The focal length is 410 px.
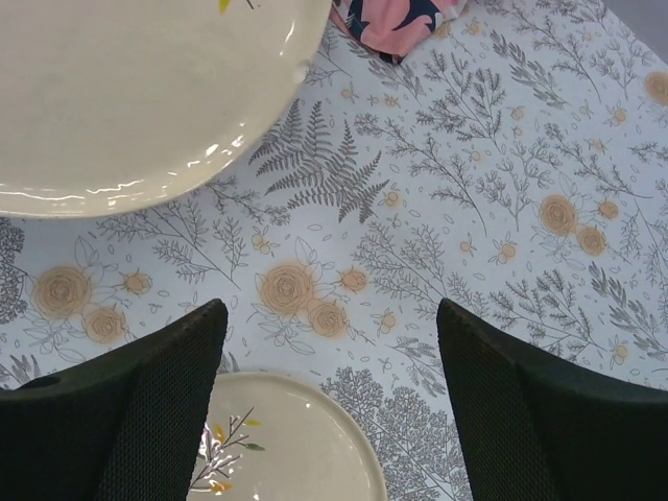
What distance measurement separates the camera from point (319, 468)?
0.308m

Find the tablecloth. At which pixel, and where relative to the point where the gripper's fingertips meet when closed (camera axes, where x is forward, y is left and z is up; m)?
(471,188), offset (0.229, -0.128, 0.081)

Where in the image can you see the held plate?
(136, 94)

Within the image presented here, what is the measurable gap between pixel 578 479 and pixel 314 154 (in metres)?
0.327

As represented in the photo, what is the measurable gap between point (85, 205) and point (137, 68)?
2.65 inches

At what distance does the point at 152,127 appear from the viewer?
0.614ft

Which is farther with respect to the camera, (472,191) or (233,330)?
(472,191)

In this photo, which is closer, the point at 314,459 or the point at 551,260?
the point at 314,459

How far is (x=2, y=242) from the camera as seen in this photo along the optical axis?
311mm

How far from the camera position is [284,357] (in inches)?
12.83

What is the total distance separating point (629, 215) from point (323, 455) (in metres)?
0.366

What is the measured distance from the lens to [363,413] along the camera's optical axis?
0.327 meters

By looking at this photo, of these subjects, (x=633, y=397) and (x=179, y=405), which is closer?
(x=633, y=397)

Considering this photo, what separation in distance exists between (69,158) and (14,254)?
172 millimetres

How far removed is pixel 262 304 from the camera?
331 millimetres

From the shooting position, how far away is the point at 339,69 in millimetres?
382

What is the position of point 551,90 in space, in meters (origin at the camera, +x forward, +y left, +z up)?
(0.413, -0.221, 0.168)

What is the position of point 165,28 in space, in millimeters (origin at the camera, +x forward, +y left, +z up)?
(180, 75, 100)

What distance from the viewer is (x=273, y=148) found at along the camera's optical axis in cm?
35.7
